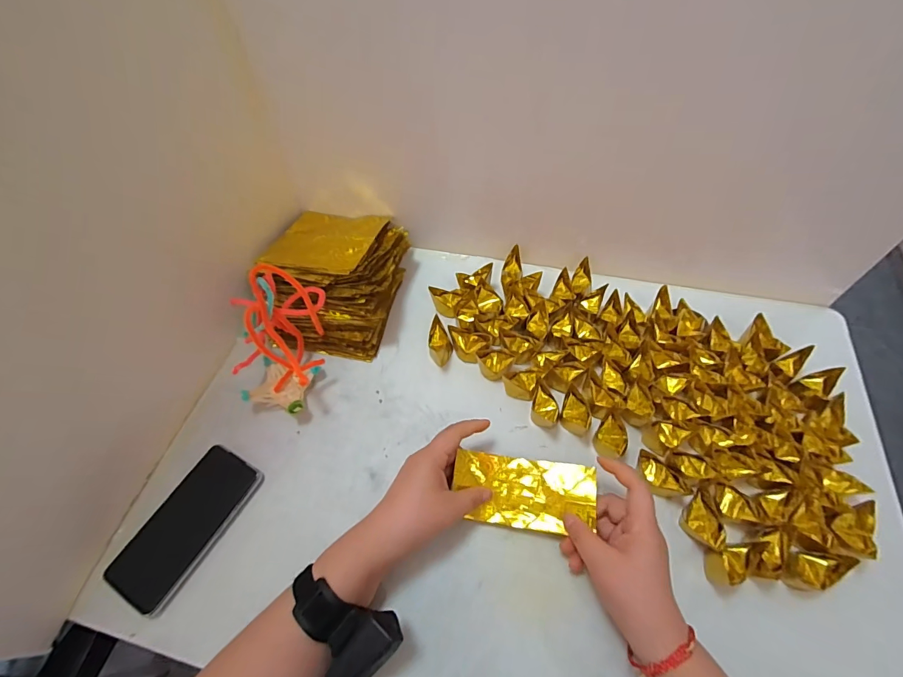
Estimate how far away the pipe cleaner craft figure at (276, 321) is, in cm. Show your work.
Opposite edges: (279, 268), (276, 406)
Actual size across the line of sight ≈ 17.0 cm
Apparent size = √((279 − 276)² + (406 − 268)²) = 138 px
Focal length ≈ 410 px
Distance from the camera = focal length × actual size ÷ apparent size = 410 × 17.0 ÷ 138 = 50.5 cm
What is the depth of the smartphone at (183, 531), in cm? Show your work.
Opposite edges: (243, 459), (124, 599)
Actual size across the line of sight ≈ 19.8 cm
Apparent size = √((243 − 124)² + (599 − 459)²) = 184 px
Distance from the camera = focal length × actual size ÷ apparent size = 410 × 19.8 ÷ 184 = 44.1 cm
